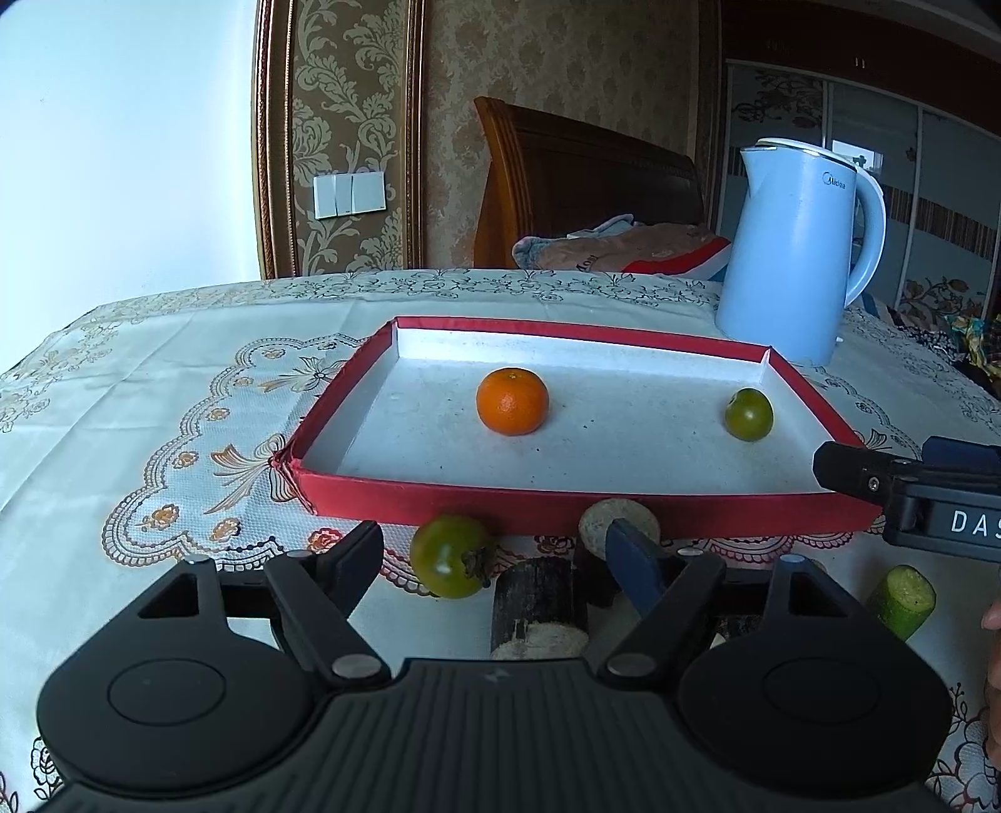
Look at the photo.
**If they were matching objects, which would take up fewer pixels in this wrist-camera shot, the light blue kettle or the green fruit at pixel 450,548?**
the light blue kettle

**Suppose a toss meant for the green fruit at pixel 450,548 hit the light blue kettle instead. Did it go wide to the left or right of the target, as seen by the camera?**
right

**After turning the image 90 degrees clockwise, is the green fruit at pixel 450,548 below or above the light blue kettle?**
above

